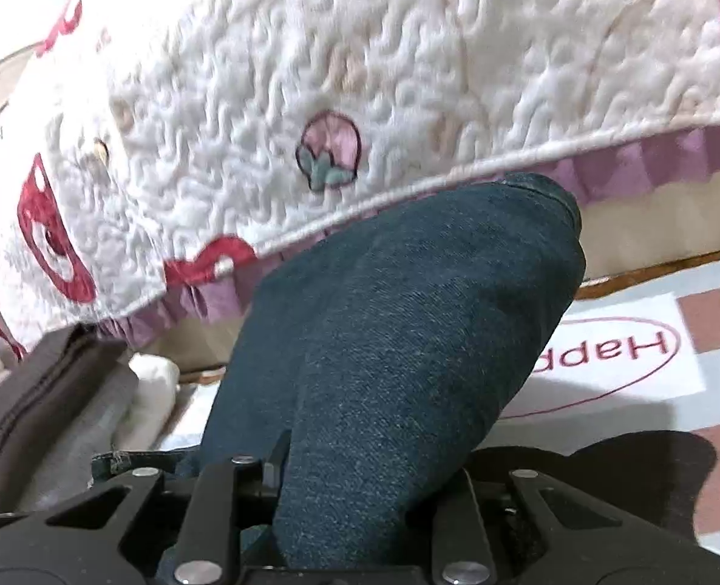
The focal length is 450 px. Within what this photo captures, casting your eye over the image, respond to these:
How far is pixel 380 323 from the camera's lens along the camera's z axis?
9.9cm

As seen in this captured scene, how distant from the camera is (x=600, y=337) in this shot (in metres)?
0.322

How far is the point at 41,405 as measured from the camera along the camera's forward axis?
0.402m

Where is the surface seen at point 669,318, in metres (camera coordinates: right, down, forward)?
(0.244, 0.013, 0.295)

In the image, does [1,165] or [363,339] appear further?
[1,165]

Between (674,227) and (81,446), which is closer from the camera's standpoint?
(674,227)

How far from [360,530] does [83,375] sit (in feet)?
1.637

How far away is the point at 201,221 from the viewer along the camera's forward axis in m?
0.455

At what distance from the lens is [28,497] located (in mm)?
350

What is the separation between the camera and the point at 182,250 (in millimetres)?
462

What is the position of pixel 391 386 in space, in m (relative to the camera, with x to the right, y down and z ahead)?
(0.006, 0.019, 0.088)

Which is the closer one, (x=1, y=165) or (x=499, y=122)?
(x=499, y=122)

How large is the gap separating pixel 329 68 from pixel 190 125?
6.32 inches

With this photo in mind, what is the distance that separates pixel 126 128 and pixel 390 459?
0.481m

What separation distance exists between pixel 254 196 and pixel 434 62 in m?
0.221

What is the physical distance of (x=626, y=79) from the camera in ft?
0.881

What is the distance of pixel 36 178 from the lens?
1.735 feet
